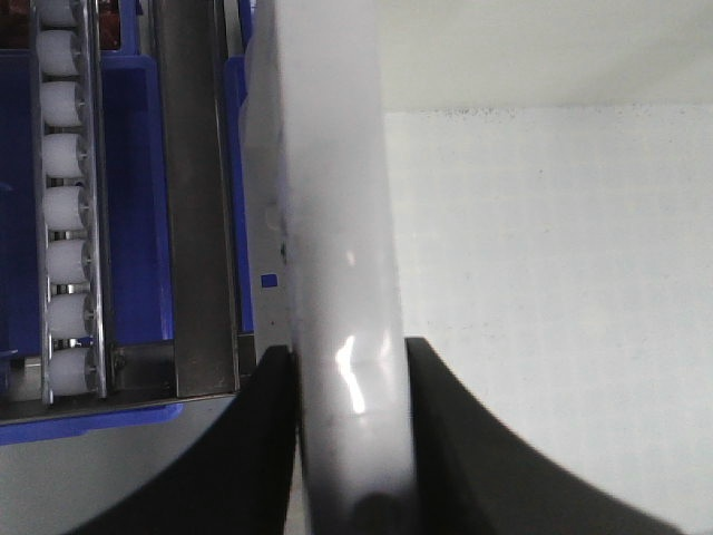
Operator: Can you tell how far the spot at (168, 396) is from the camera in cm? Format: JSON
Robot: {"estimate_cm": 33.9}
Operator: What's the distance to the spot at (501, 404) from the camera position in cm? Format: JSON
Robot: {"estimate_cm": 28.2}
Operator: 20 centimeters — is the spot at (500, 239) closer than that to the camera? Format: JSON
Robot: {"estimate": false}
